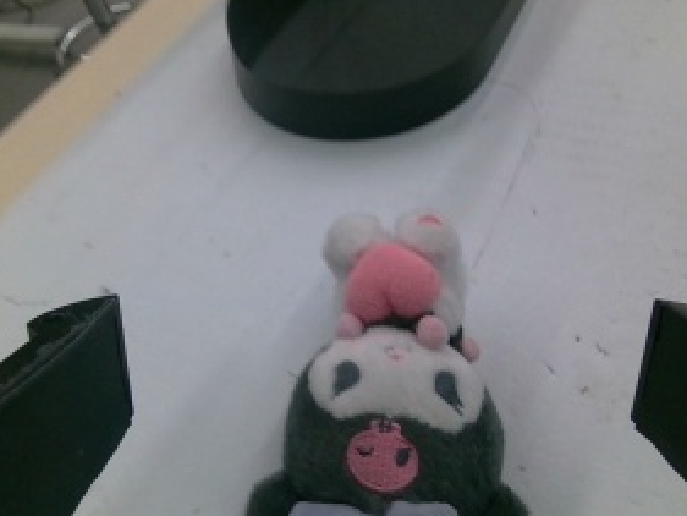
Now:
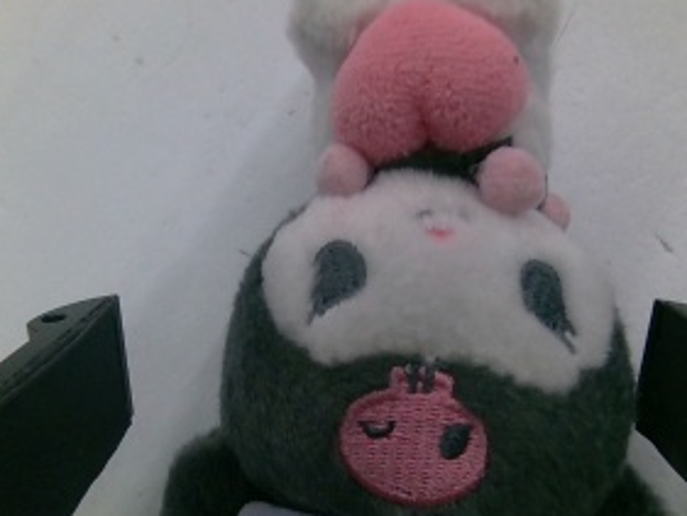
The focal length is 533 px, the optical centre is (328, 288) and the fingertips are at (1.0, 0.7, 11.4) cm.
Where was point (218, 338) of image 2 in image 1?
[277, 422]
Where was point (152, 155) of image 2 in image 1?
[232, 312]
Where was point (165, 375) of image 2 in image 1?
[239, 447]
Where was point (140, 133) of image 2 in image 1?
[225, 298]
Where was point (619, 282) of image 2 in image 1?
[522, 392]
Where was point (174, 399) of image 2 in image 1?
[247, 463]
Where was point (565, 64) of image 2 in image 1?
[487, 261]
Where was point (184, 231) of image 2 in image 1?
[252, 359]
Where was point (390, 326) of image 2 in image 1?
[370, 400]
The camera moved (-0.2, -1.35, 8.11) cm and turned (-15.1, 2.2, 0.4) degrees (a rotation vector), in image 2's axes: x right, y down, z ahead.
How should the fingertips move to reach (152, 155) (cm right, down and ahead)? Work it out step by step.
In image 1: (232, 312)
Lens distortion: small
Corrected for the turn = (232, 312) rotated by (15.1, -2.2, -0.4) degrees = (208, 170)
Disparity in x = 208 - 152 = 56 px
Pixels from centre = 208 - 328 = -120 px
Depth = (focal length * move right - pixels from centre * move ahead) / disparity = (533 * (-0.2) - (-120) * 8.11) / 56 = (-106.6 - (-973.2)) / 56 = 866.6 / 56 = 15.5 cm
Right of the camera = (x - centre x) * depth / focal length = (152 - 328) * 15.5 / 533 = -5.1 cm
Down from the camera = (y - centre y) * depth / focal length = (155 - 288) * 15.5 / 533 = -3.9 cm
From the fingertips = (right, down, depth) - fingertips = (-5.1, -3.9, 15.5) - (1.0, 0.7, 11.4) = (-6.1, -4.6, 4.1) cm
Would the fingertips close on that exact spot? no
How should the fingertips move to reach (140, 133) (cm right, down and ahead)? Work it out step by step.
In image 1: (225, 298)
Lens distortion: small
Corrected for the turn = (225, 298) rotated by (15.1, -2.2, -0.4) degrees = (200, 155)
Disparity in x = 200 - 140 = 60 px
Pixels from centre = 200 - 328 = -128 px
Depth = (focal length * move right - pixels from centre * move ahead) / disparity = (533 * (-0.2) - (-128) * 8.11) / 60 = (-106.6 - (-1038.08)) / 60 = 931.48 / 60 = 15.5 cm
Right of the camera = (x - centre x) * depth / focal length = (140 - 328) * 15.5 / 533 = -5.5 cm
Down from the camera = (y - centre y) * depth / focal length = (133 - 288) * 15.5 / 533 = -4.5 cm
From the fingertips = (right, down, depth) - fingertips = (-5.5, -4.5, 15.5) - (1.0, 0.7, 11.4) = (-6.5, -5.2, 4.1) cm
Would the fingertips close on that exact spot? no
